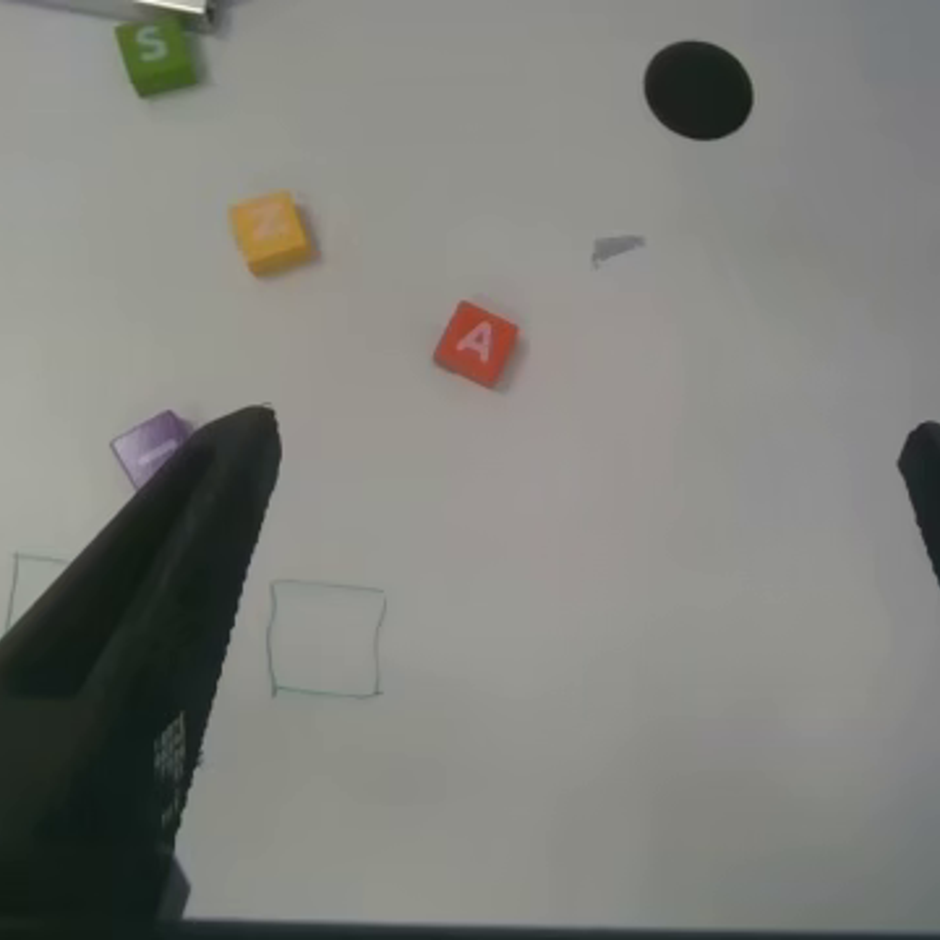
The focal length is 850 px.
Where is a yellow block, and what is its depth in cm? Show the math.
Pixel: (265, 223)
Edges: (256, 199), (284, 267)
Span in the image = sqrt((284 - 256)^2 + (267 - 199)^2) = 74 px
True span ≈ 3.4 cm
Depth = focal length * true span / span in the image = 850 * 3.4 / 74 = 39.1 cm
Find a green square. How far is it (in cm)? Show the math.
Pixel: (155, 48)
Edges: (126, 63), (189, 47)
Span in the image = sqrt((189 - 126)^2 + (63 - 47)^2) = 65 px
True span ≈ 3.1 cm
Depth = focal length * true span / span in the image = 850 * 3.1 / 65 = 40.5 cm
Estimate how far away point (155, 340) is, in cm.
39.1
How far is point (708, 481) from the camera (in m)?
0.408
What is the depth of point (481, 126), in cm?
43.1
